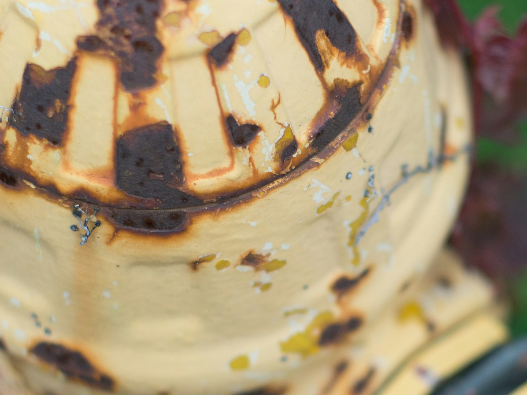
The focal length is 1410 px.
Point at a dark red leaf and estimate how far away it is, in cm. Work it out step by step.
Position in the image: (508, 71)
Edges: (497, 139), (520, 19)
Size in the image = √((520 − 497)² + (139 − 19)²) = 122 px
True size ≈ 5.4 cm
Depth = focal length × true size ÷ size in the image = 1410 × 5.4 ÷ 122 = 62.4 cm
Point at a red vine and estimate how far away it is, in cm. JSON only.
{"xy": [480, 42], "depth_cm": 61.5}
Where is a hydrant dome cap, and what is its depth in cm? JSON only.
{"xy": [156, 3], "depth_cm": 47.8}
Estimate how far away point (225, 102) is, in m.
0.491
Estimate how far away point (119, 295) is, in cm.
52.4
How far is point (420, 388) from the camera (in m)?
0.598
